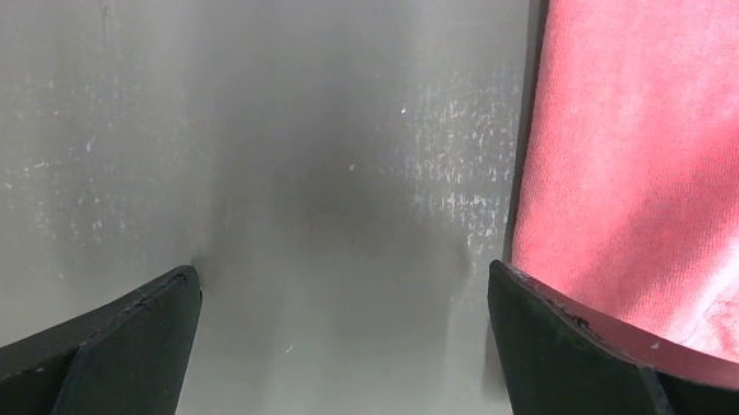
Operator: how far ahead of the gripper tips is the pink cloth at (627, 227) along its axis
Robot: Around 0.6 in forward.
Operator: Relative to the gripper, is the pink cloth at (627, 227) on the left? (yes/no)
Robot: No.
